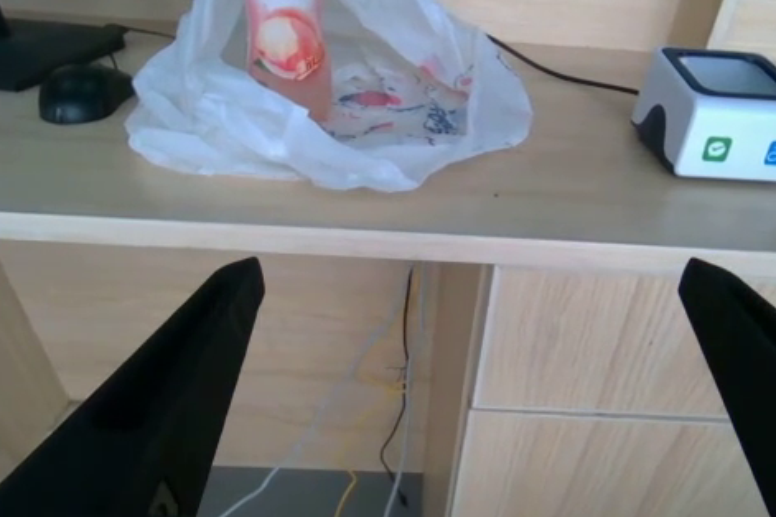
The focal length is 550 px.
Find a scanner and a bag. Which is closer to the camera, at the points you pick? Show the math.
Scanner: pixel (729, 112), depth ≈ 37.6 cm
Bag: pixel (402, 112), depth ≈ 46.8 cm
Compare the depths: 37.6 < 46.8
Closer: scanner
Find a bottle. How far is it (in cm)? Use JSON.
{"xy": [287, 30], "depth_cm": 39.6}
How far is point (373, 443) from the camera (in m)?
1.20
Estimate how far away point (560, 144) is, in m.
0.45
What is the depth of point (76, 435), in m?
0.08
